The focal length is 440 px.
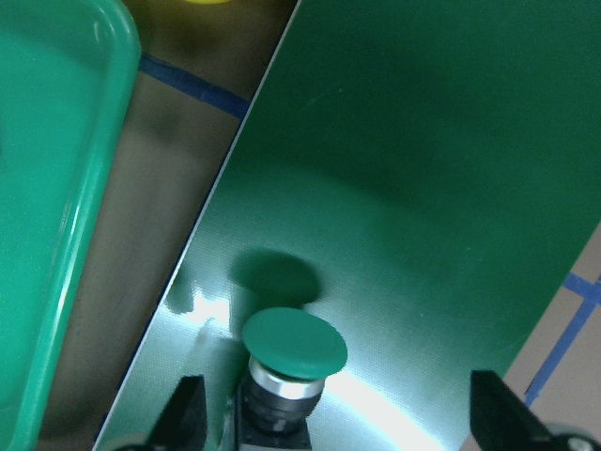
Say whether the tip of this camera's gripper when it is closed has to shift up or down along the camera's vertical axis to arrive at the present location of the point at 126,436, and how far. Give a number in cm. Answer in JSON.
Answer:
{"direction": "down", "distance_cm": 3.1}

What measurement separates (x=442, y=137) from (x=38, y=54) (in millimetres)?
187

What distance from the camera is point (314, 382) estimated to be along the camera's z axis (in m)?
0.16

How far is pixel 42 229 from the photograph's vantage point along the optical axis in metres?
0.22

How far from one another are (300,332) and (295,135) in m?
0.07

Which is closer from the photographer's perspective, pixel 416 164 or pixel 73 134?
pixel 416 164

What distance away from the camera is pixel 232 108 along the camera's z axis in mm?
222

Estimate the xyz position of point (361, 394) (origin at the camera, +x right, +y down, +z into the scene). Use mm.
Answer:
(26, 74, 191)

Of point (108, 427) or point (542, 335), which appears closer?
point (108, 427)

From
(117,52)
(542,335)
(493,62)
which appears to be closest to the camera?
(493,62)

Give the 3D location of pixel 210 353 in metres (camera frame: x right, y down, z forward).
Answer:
(-0.038, 0.053, 0.179)

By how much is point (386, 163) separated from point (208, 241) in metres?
0.07

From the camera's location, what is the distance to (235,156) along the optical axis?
0.529ft

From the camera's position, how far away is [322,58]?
6.19 inches

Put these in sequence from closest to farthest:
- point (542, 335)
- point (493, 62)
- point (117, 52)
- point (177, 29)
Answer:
point (493, 62), point (117, 52), point (177, 29), point (542, 335)

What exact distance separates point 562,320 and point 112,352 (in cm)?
27.5

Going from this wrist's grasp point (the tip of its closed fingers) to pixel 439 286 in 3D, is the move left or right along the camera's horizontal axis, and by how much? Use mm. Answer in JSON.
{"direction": "right", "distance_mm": 46}

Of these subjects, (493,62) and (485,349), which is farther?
(485,349)

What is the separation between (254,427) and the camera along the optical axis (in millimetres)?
160

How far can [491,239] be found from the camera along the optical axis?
18.1 centimetres

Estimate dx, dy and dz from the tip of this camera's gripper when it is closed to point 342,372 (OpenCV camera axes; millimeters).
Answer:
(5, 6, 28)

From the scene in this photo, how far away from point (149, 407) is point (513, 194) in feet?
0.57

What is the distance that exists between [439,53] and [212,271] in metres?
0.12

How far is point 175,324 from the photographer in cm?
17.4

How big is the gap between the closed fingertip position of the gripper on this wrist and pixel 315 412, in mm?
40

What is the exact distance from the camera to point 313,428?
19.3cm

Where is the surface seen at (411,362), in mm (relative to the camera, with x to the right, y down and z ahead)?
(48, 59, 190)
